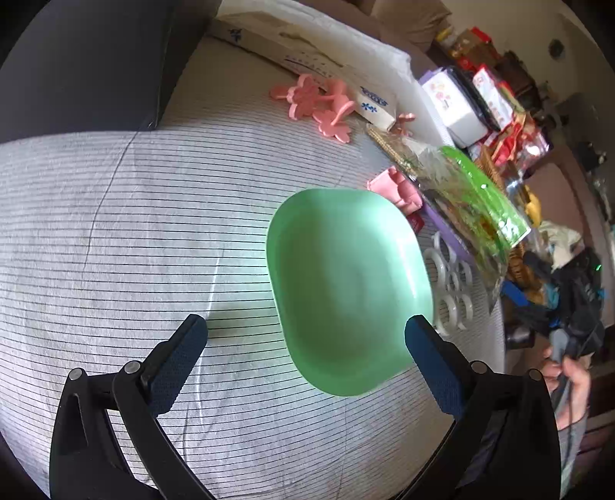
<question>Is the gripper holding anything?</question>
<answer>No, it's empty</answer>
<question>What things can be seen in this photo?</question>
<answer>Green dish, pink clips, striped table surface, gripper fingers, a hand, assorted clutter</answer>
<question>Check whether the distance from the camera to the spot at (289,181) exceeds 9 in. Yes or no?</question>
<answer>no</answer>
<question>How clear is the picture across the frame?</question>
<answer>The middle of the photo is fairly clear, while the background at the right is blurrier.</answer>
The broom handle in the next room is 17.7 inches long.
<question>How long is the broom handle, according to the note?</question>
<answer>17.7 inches</answer>
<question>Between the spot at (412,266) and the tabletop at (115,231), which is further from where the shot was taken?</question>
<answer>the spot at (412,266)</answer>
